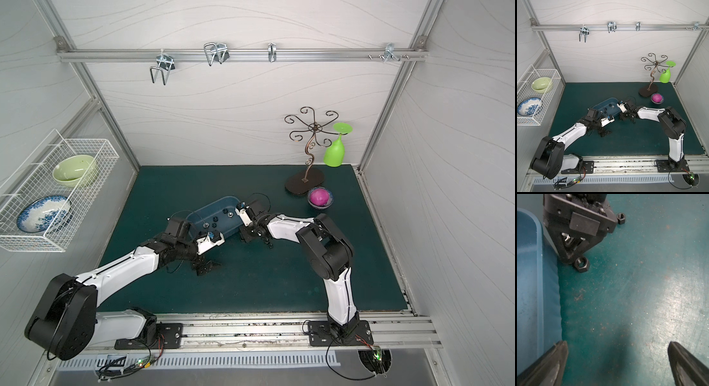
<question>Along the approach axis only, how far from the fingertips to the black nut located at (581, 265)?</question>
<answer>0.122 m</answer>
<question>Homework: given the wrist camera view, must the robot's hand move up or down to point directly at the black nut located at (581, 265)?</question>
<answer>up</answer>
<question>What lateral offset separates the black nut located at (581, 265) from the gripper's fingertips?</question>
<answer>left: 0.063 m</answer>
